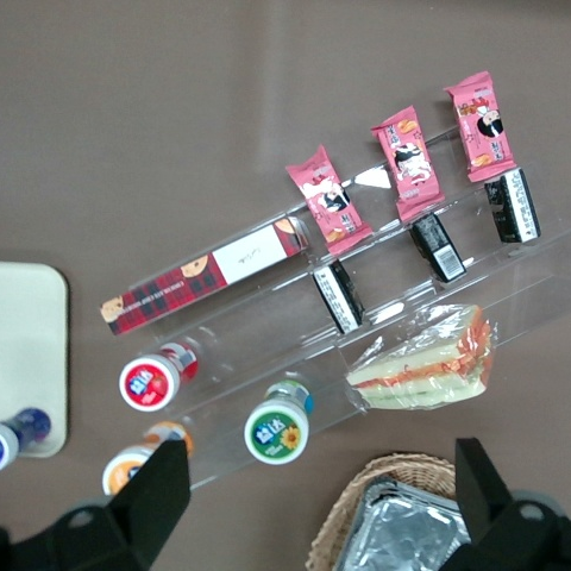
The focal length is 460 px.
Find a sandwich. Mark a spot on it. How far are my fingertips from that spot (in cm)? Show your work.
Where the fingertips would meet: at (326, 443), depth ≈ 15.5 cm
Sandwich: at (427, 361), depth ≈ 39.9 cm
Forward = object depth - fingertip depth = 39.9 - 15.5 = 24.4 cm
Right of the fingertips ≈ 7.3 cm
Down from the fingertips ≈ 1.2 cm
Straight-line distance = √(forward² + right² + down²) = √(24.4² + 7.3² + 1.2²) = 25.5 cm
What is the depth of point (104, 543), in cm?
8.6
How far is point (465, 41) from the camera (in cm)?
60.0
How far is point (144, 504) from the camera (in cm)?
11.0
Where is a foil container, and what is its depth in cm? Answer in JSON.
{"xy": [427, 537], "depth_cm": 58.6}
